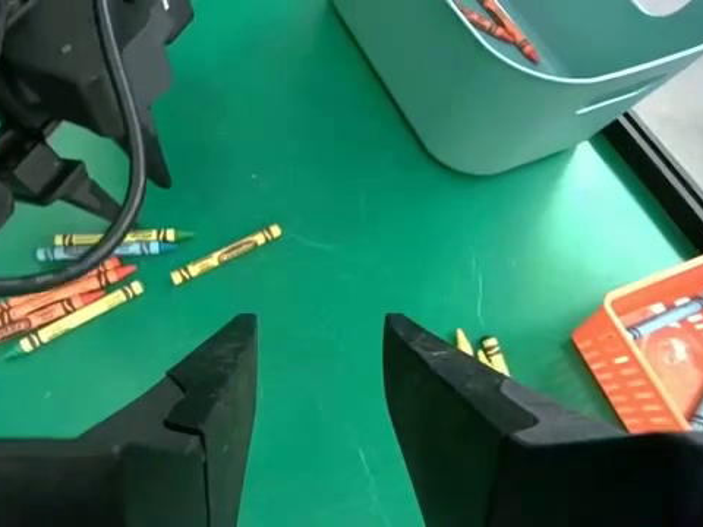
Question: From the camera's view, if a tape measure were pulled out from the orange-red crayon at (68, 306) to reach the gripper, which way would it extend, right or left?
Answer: right

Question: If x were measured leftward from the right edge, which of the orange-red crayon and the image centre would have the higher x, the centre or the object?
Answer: the object

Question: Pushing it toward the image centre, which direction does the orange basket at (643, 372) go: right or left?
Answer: left

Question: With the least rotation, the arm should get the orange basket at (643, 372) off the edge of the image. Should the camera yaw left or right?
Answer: left

